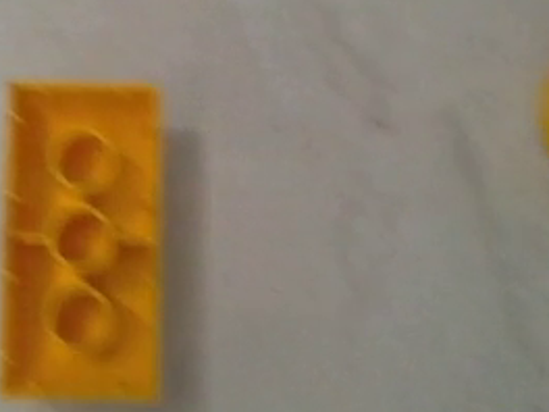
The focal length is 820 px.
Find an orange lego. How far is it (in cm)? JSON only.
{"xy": [84, 142], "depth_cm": 16.9}
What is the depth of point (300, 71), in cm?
19.4
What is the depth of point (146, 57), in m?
0.193
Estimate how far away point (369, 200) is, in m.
0.191
